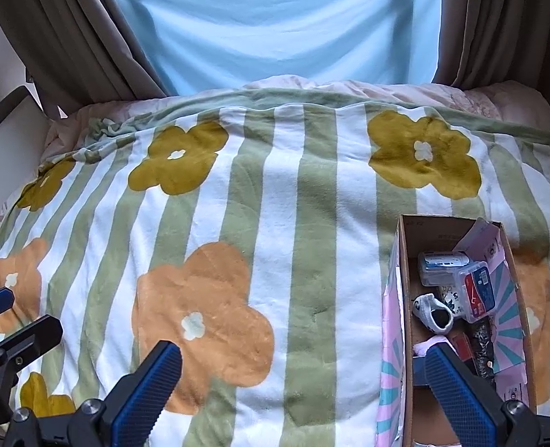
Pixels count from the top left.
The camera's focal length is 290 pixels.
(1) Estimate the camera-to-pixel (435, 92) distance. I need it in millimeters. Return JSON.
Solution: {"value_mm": 630}
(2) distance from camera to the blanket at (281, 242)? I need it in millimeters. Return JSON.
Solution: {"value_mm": 473}
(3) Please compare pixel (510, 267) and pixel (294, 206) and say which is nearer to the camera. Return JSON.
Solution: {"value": "pixel (510, 267)"}
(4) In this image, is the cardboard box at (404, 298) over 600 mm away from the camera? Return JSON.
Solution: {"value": false}
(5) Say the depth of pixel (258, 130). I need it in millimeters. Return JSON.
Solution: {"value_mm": 638}
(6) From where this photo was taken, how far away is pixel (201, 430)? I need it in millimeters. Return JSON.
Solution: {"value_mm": 305}
